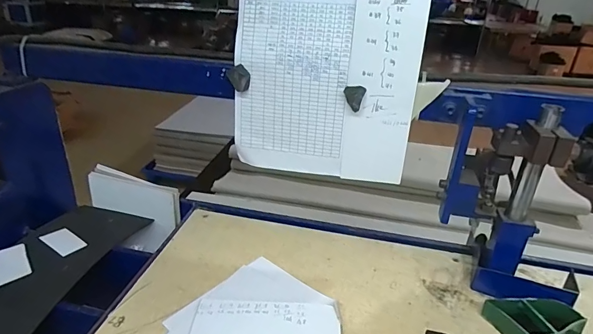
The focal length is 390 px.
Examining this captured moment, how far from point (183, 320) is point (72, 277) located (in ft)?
0.712

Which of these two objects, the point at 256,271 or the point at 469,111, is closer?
the point at 469,111

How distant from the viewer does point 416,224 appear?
138.5 centimetres

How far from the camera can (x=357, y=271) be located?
2.148 feet

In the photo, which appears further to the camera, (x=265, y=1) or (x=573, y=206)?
(x=573, y=206)

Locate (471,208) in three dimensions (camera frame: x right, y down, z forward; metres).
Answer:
(0.256, 0.061, 0.579)

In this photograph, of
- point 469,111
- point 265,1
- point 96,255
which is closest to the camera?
point 469,111

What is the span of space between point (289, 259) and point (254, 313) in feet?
0.456

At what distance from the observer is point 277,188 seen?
68.18 inches

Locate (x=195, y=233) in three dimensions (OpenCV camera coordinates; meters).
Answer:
(-0.190, 0.123, 0.727)

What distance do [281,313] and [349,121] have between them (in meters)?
0.306

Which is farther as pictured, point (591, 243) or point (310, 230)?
point (591, 243)

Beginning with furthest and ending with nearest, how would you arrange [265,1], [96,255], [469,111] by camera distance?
[96,255] → [265,1] → [469,111]

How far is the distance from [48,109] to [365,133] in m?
0.641

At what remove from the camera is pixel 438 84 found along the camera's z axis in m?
0.571

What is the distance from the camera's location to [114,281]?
25.80 inches

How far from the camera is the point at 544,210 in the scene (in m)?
1.544

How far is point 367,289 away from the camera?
0.618 m

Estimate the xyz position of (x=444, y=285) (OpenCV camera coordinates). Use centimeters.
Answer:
(23.8, 19.0, 63.5)

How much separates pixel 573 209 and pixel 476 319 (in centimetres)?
118.6

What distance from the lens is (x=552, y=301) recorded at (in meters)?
0.576

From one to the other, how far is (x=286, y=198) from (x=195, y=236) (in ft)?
3.248

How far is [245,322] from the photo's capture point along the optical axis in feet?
1.757
